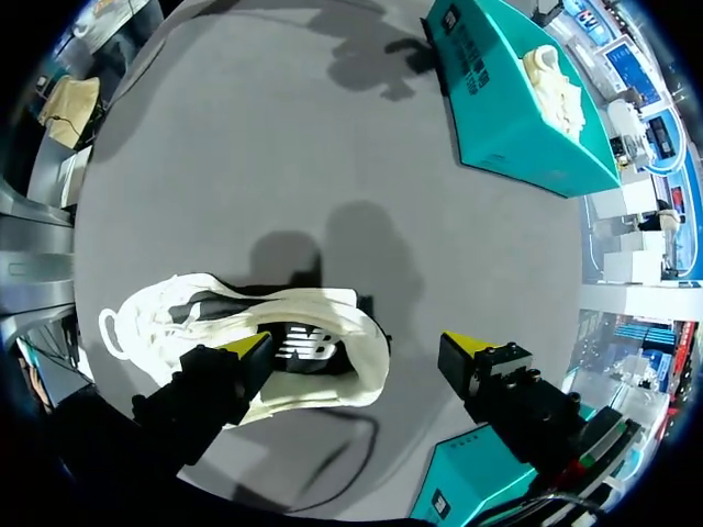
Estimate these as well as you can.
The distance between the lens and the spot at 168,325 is fourteen centimetres.
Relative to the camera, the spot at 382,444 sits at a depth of twenty-four centimetres.
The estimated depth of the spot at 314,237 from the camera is twenty-three centimetres.
